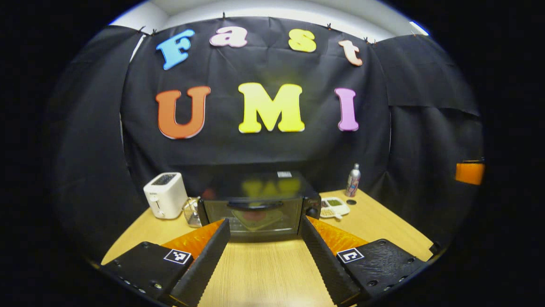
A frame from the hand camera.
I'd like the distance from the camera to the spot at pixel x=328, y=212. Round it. roughly 20 inches
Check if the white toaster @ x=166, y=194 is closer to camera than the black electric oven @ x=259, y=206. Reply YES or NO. NO
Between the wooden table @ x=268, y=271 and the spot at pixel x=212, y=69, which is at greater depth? the spot at pixel x=212, y=69
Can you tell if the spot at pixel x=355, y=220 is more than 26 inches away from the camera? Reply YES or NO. NO
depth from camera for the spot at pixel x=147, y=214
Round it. roughly 16 inches
